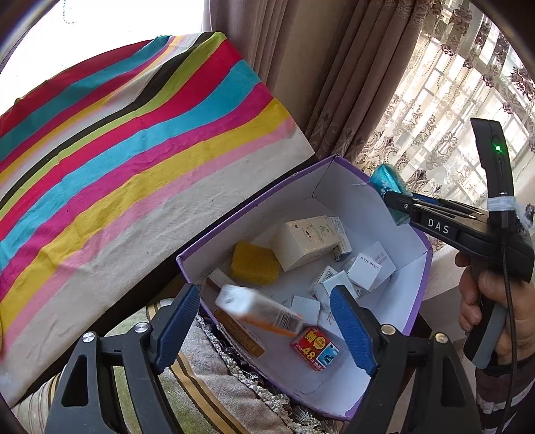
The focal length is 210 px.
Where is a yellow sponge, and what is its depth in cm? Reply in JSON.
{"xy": [255, 263], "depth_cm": 28.0}
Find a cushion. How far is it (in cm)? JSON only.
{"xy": [217, 383], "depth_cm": 10.7}
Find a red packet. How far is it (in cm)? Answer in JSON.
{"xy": [314, 347], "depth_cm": 23.5}
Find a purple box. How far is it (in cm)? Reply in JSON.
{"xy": [253, 206], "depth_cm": 23.7}
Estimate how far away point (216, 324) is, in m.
0.157
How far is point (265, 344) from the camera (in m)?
0.249
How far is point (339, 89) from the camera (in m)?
0.682
